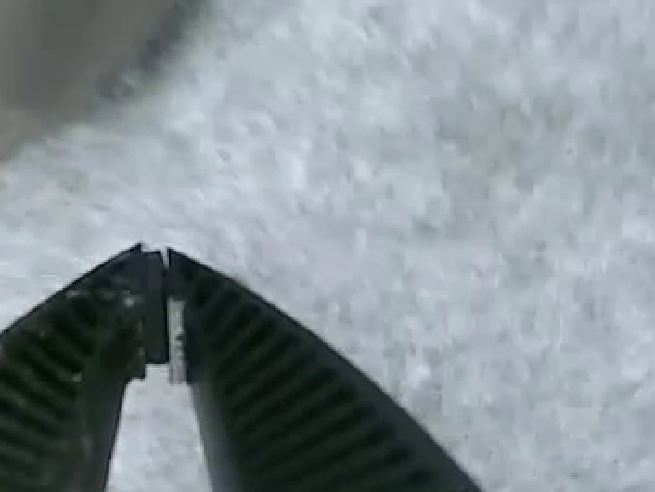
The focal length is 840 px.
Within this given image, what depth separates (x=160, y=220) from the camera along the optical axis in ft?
0.610

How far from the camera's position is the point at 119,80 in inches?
6.59

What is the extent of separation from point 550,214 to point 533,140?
0.019 meters

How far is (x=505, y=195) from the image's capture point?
0.627 feet

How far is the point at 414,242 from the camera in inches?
7.69

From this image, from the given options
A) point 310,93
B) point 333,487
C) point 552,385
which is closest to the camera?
point 333,487

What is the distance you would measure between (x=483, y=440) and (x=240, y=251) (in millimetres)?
85

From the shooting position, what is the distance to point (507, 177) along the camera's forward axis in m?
0.189

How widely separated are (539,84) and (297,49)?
0.165 feet

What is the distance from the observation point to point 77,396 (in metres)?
0.100

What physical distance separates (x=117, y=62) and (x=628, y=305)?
13.1cm

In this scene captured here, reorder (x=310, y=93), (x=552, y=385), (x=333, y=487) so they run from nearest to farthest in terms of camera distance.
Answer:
(x=333, y=487), (x=310, y=93), (x=552, y=385)

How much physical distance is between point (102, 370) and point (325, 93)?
0.086 metres

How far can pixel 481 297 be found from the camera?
20.5 cm

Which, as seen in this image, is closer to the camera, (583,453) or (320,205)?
(320,205)

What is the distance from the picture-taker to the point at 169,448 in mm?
223

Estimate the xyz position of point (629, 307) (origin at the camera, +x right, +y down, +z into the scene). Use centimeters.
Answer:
(7.0, 1.4, 21.1)

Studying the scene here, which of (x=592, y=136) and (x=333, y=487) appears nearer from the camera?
(x=333, y=487)

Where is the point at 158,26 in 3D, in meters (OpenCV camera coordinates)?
(-0.033, -0.043, 0.162)

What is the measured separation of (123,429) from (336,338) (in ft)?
0.201

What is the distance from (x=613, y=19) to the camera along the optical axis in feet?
0.564

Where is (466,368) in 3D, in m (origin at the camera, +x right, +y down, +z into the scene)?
(0.033, 0.029, 0.216)

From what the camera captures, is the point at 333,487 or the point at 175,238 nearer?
the point at 333,487
